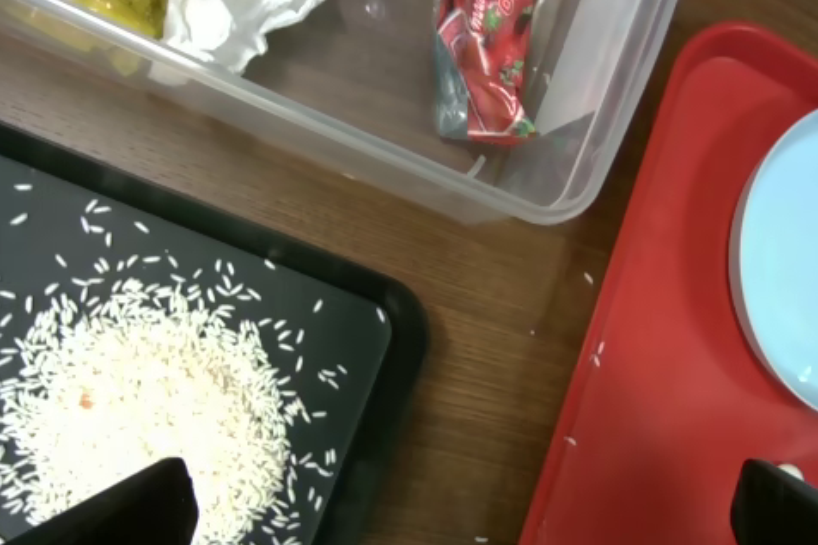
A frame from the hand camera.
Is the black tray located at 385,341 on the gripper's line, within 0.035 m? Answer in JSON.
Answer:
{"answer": false}
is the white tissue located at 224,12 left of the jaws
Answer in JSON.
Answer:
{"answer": true}
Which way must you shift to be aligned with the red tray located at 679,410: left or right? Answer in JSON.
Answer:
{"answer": "right"}
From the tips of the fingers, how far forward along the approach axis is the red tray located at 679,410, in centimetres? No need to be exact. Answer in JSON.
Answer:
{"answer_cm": 17}
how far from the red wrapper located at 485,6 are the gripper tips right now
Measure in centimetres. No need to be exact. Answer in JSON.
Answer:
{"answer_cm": 22}
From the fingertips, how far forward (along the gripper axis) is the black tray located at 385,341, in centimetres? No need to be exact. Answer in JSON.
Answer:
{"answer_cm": 15}
